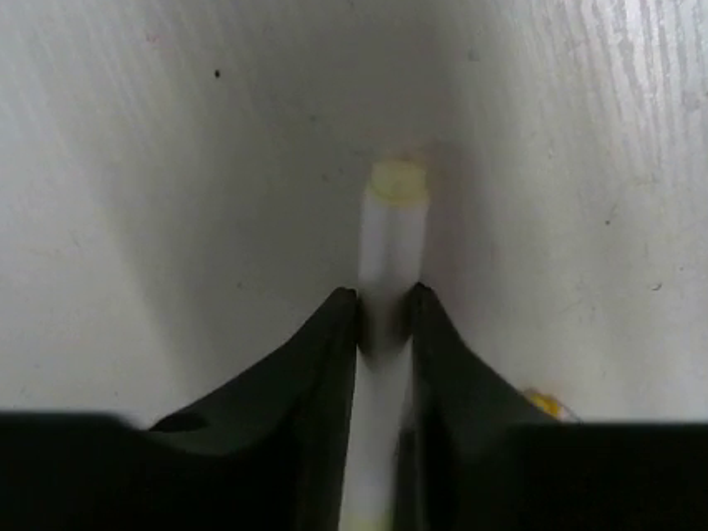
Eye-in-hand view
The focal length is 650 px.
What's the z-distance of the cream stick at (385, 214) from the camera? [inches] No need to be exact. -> Depth: 5 inches.
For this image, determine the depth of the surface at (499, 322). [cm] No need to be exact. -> 15 centimeters or so.
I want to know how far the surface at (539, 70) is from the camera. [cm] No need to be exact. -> Looks like 12 centimeters.
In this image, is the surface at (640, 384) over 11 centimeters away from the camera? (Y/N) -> Y
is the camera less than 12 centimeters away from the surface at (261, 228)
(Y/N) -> N
